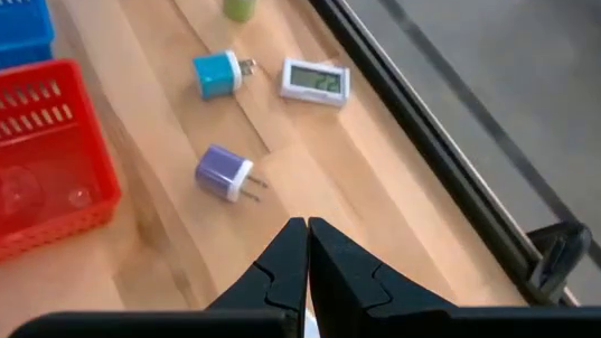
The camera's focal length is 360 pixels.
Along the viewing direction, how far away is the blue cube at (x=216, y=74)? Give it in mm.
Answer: around 296 mm
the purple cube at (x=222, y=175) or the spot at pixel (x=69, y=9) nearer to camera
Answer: the purple cube at (x=222, y=175)
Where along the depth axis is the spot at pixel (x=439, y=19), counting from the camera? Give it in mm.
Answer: around 1770 mm
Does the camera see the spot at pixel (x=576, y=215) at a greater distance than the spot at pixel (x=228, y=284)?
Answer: yes
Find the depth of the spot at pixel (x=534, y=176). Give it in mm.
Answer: around 1485 mm
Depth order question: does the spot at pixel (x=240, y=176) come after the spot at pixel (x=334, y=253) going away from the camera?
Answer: yes
